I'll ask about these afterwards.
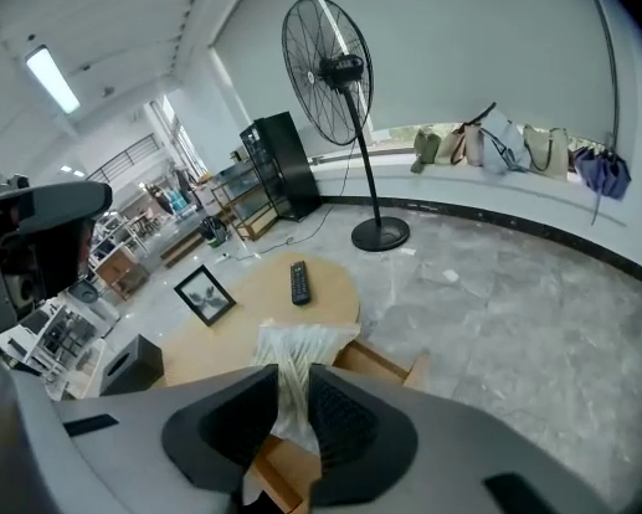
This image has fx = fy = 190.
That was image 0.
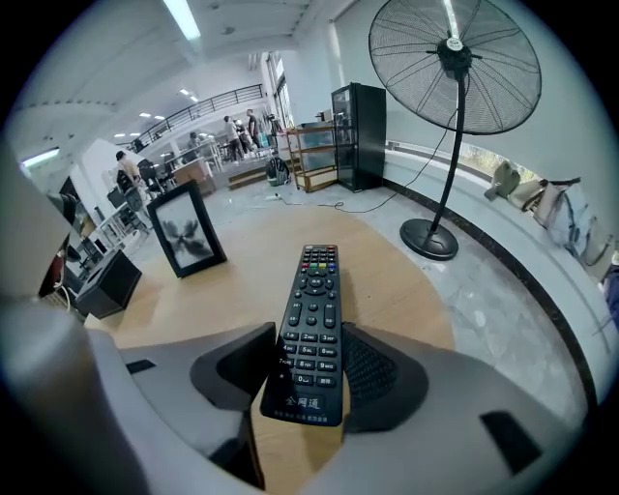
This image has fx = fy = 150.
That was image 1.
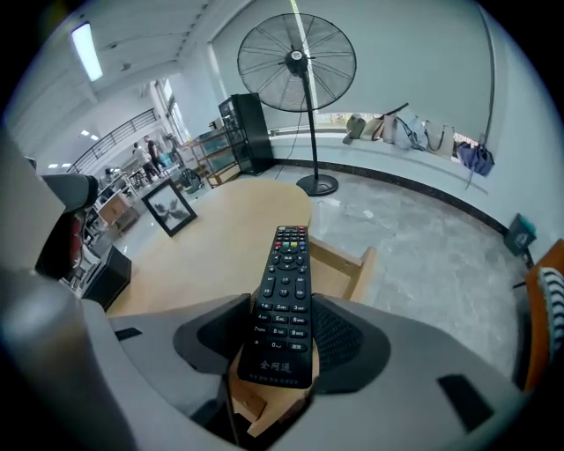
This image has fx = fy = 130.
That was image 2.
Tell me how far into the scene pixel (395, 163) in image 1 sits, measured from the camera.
About 1.28 m
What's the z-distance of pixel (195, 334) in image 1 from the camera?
About 0.15 m
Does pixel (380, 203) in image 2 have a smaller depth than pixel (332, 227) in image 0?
Yep
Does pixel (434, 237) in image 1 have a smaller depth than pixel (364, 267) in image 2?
Nope
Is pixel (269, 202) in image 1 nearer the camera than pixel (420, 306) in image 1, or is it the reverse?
Pixel (420, 306) in image 1
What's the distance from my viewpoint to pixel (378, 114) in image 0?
About 1.35 m
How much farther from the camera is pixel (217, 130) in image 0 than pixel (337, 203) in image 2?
1.54 m
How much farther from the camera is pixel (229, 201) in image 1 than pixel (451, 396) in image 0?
1.45 m
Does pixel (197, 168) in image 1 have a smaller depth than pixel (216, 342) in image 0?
Nope
